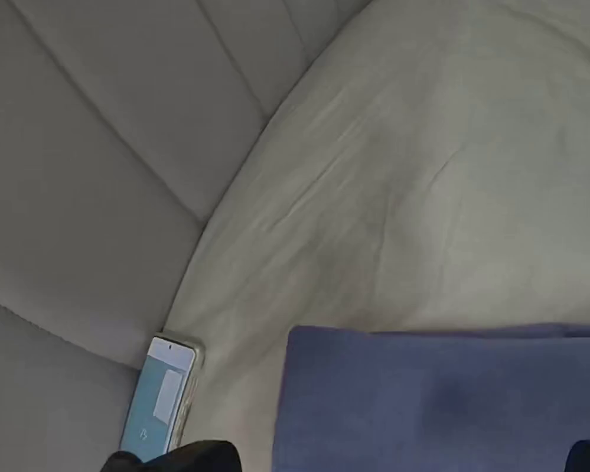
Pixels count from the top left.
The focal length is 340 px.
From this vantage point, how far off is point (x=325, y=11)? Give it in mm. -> 542 millimetres
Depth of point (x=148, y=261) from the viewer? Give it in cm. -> 32.3 centimetres
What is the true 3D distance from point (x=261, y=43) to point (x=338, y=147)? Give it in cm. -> 23.0 centimetres
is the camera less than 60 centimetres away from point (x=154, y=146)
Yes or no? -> yes
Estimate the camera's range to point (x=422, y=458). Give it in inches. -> 5.5 inches
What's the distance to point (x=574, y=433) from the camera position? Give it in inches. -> 4.1 inches
